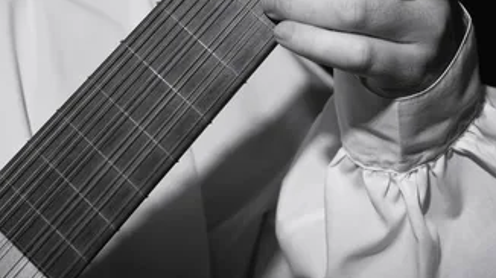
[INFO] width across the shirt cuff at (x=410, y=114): 3.0 inches
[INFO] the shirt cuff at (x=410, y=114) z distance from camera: 23.8 inches
